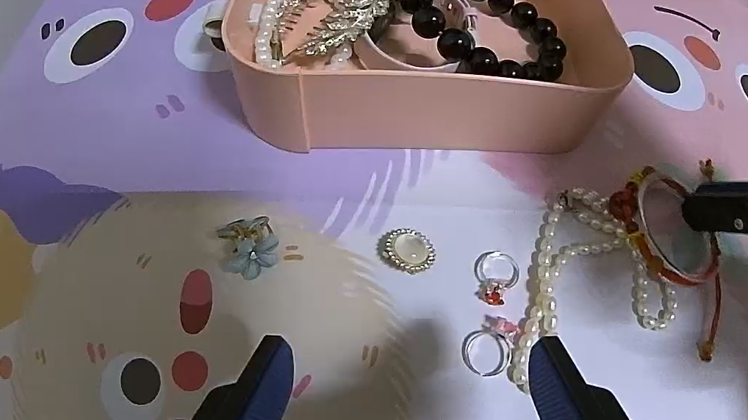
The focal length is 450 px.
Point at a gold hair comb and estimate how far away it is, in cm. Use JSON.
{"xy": [333, 15], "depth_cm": 19.6}
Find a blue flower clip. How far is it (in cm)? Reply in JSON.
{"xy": [250, 247], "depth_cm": 17.2}
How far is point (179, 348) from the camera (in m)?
0.152
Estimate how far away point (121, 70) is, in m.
0.206
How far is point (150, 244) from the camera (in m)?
0.168
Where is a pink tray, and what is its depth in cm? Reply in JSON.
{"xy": [445, 115], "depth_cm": 17.6}
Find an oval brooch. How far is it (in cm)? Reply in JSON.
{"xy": [405, 250], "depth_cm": 17.7}
